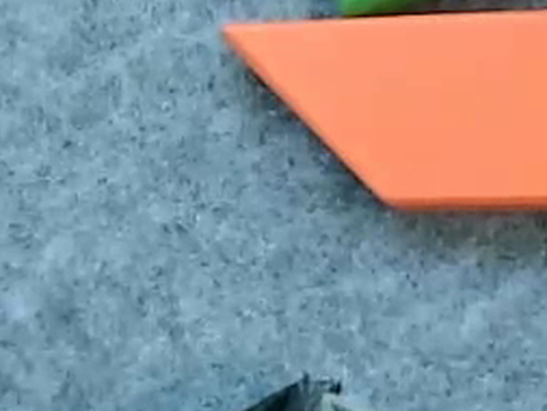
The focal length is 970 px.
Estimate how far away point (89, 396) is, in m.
0.144
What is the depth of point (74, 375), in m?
0.144
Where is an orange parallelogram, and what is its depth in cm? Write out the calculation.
Position in the image: (450, 109)
Opposite edges: (497, 14), (497, 208)
Size in the image = 208 − 14 = 194 px
Actual size ≈ 2.5 cm
Depth = focal length × actual size ÷ size in the image = 970 × 2.5 ÷ 194 = 12.5 cm
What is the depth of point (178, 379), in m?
0.141
